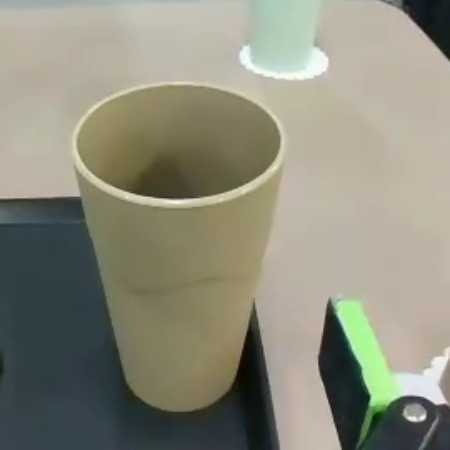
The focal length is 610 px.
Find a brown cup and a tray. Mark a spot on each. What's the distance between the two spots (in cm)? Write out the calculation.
Brown cup: at (177, 159), depth ≈ 28.8 cm
Tray: at (70, 439), depth ≈ 29.2 cm
Offset across the image ≈ 15.7 cm
Depth offset = 29.2 - 28.8 = 0.4 cm
Total distance = √(offset across the image² + depth offset²) = √(15.7² + 0.4²) = 15.7 cm
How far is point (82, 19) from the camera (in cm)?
74.3
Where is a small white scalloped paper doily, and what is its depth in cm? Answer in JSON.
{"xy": [319, 62], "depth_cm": 63.1}
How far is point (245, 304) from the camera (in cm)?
26.3
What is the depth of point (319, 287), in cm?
37.6
